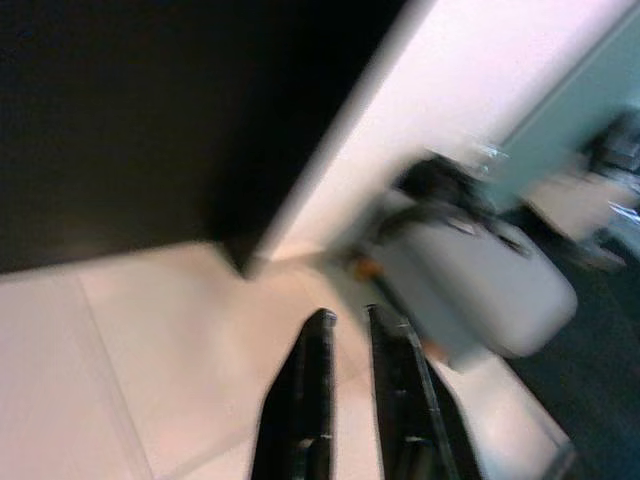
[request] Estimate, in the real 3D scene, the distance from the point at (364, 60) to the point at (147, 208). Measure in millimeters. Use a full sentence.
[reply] The straight-line distance between the point at (364, 60) and the point at (147, 208) is 512 mm.
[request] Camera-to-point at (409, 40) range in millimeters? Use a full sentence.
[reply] The point at (409, 40) appears at a camera distance of 736 mm.
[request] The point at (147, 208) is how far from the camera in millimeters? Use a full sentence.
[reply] The point at (147, 208) appears at a camera distance of 820 mm.
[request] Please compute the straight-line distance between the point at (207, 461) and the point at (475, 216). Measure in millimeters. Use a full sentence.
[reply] The point at (475, 216) lies at a distance from the point at (207, 461) of about 897 mm.
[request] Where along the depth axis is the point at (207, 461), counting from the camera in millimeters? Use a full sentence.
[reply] Along the camera's viewing axis, the point at (207, 461) is 784 mm out.
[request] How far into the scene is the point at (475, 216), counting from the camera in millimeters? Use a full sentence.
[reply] In camera coordinates, the point at (475, 216) has a depth of 1148 mm.
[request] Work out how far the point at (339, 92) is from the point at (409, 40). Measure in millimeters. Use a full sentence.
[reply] The distance from the point at (339, 92) to the point at (409, 40) is 156 mm.
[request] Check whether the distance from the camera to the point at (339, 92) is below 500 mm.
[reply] nope
